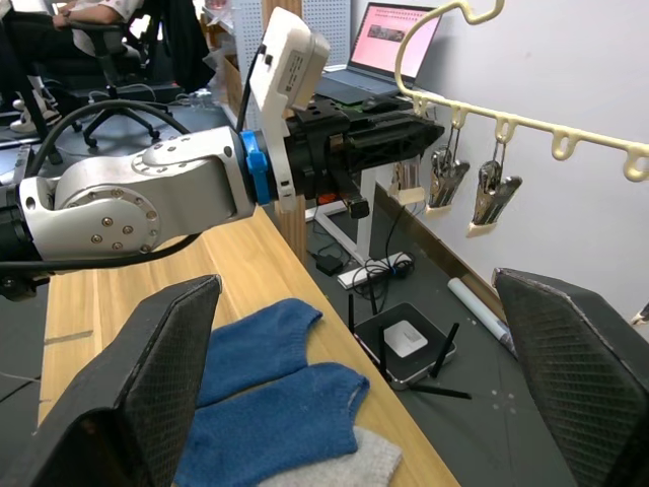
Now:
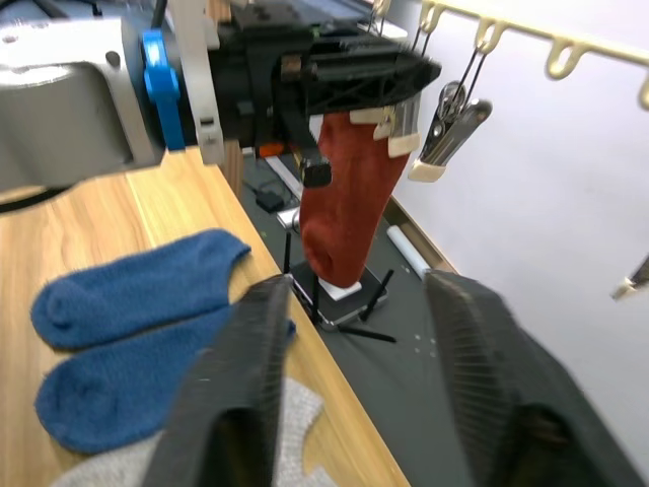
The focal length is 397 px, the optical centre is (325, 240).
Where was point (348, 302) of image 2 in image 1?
[415, 359]
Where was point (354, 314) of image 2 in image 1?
[423, 371]
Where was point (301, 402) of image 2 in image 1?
[381, 452]
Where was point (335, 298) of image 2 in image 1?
[402, 356]
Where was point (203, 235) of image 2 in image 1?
[280, 305]
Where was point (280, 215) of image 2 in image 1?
[340, 277]
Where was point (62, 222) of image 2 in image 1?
hidden
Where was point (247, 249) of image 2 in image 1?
[320, 314]
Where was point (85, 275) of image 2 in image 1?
hidden
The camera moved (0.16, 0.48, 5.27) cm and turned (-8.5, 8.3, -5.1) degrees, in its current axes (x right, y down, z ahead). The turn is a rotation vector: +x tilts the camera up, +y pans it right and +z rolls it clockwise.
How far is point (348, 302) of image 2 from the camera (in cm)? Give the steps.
Match in image 1: (415, 359)
Lens distortion: small
With the camera's turn undone = (415, 359) rotated by (8.5, -8.3, 5.1) degrees = (346, 300)
Disparity in x = 346 - 348 = -2 px, too small to triangulate
Depth ≈ 108.5 cm
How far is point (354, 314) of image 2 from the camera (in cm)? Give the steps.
Match in image 1: (423, 371)
Lens distortion: small
With the camera's turn undone = (423, 371) rotated by (8.5, -8.3, 5.1) degrees = (353, 311)
Disparity in y = 311 - 314 = -3 px, too small to triangulate
Depth ≈ 106.3 cm
